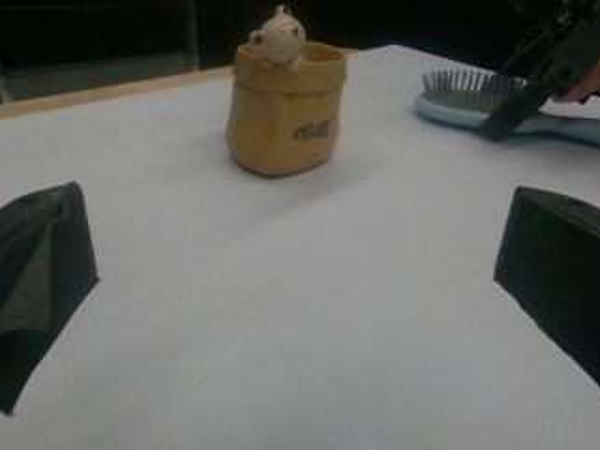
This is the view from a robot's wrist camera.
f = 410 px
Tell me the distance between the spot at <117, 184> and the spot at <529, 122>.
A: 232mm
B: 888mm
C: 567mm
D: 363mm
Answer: D
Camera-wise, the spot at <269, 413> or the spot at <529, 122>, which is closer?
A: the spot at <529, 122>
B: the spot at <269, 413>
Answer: B
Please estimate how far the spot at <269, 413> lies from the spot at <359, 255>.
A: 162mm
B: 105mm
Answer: B
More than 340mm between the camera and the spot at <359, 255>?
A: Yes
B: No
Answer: B
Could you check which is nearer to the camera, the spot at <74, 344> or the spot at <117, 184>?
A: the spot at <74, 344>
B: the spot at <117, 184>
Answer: A
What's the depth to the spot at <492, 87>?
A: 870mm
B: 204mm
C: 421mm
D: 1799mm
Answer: C
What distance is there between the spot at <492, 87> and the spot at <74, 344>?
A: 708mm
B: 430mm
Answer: B
